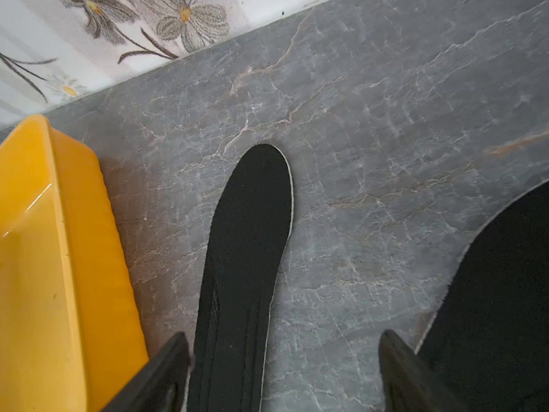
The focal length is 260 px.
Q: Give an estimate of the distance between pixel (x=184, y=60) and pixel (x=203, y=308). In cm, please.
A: Straight-line distance, pixel (x=184, y=60) to pixel (x=203, y=308): 28.4cm.
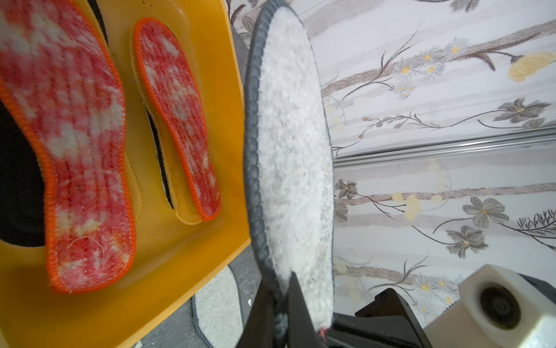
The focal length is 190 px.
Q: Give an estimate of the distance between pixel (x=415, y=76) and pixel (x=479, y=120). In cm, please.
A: Straight-line distance, pixel (x=415, y=76) to pixel (x=479, y=120): 32.4cm.
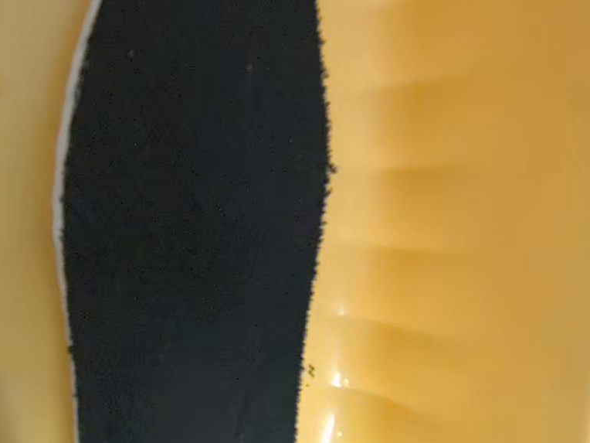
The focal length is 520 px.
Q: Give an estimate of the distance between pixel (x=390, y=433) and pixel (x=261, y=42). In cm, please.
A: Straight-line distance, pixel (x=390, y=433) to pixel (x=261, y=42): 11.0cm.
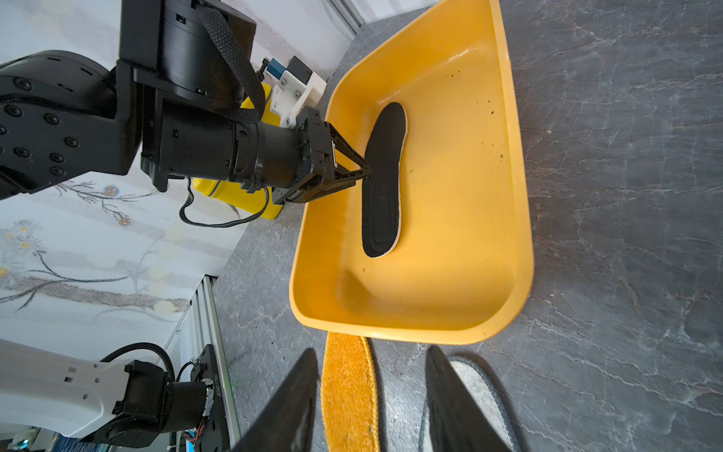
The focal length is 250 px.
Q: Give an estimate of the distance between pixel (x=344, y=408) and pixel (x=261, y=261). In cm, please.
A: Straight-line distance, pixel (x=344, y=408) to pixel (x=261, y=261): 33.1cm.
